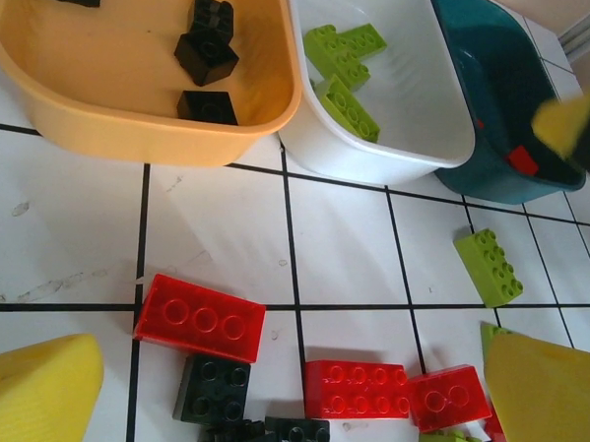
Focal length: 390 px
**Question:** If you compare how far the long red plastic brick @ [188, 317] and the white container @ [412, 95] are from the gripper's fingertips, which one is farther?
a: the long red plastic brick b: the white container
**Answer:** b: the white container

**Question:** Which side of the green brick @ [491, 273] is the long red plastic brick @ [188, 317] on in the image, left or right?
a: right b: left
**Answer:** b: left

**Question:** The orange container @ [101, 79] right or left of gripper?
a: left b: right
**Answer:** a: left

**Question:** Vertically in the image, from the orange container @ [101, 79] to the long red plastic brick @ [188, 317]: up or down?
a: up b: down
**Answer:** b: down

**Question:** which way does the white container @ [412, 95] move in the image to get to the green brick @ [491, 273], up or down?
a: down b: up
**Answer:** a: down

